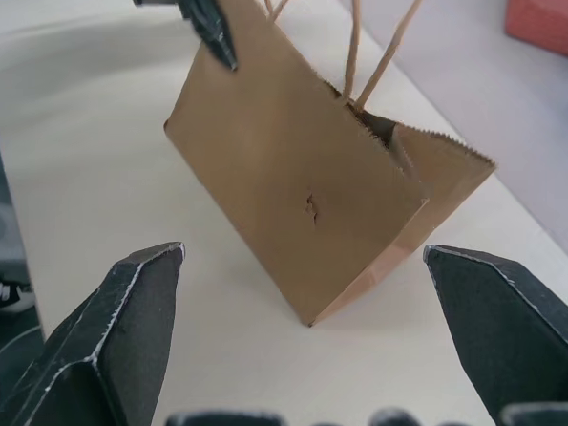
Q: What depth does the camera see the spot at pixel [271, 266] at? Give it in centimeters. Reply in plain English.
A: The depth at the spot at pixel [271, 266] is 27.8 cm.
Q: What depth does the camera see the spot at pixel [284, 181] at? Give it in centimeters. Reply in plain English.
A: The depth at the spot at pixel [284, 181] is 24.9 cm.
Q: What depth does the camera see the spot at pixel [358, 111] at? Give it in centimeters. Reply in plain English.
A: The depth at the spot at pixel [358, 111] is 20.7 cm.
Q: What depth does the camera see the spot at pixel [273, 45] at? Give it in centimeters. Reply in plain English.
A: The depth at the spot at pixel [273, 45] is 22.8 cm.
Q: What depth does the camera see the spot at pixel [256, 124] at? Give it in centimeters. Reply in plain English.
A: The depth at the spot at pixel [256, 124] is 25.5 cm.
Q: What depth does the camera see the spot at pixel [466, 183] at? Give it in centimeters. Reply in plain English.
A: The depth at the spot at pixel [466, 183] is 20.1 cm.
